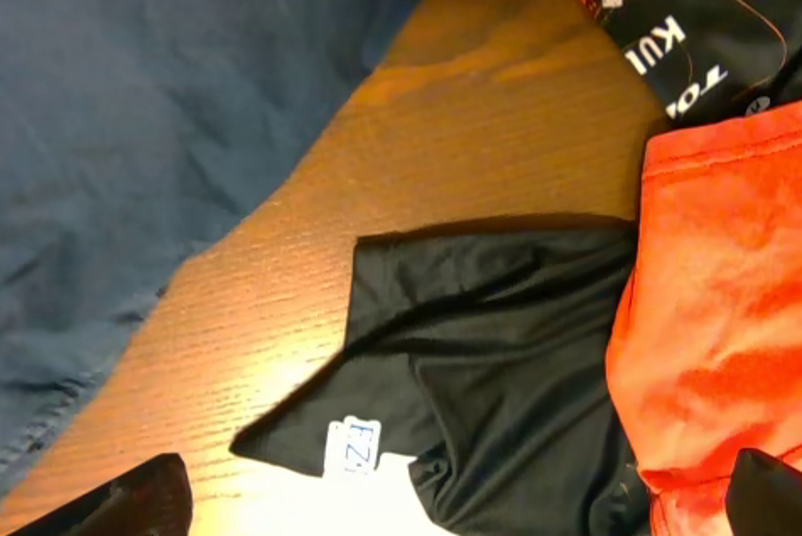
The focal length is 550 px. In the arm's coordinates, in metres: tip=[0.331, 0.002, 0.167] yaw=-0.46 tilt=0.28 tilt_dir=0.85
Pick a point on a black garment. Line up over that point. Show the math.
Black garment: pixel (493, 382)
Spot straight below the gripper: (428, 310)
Offset right in the image ≈ 0.033 m
Offset up in the image ≈ -0.037 m
Image right, in the arm's axes = (cos(yaw), sin(yaw)) = (cos(-0.46), sin(-0.46)) = (0.896, -0.444)
Image up, in the arm's axes = (-sin(yaw), cos(yaw)) = (0.444, 0.896)
Move = offset right · image right + offset up · image up = 0.033 · (0.896, -0.444) + (-0.037) · (0.444, 0.896) = (0.013, -0.048) m
Target = tip + move = (0.331, 0.002) + (0.013, -0.048) = (0.344, -0.046) m
Length of the move = √(0.013² + (-0.048)²) = 0.050 m
Already lined up (within 0.02 m)? 0.050 ≥ 0.02, so no
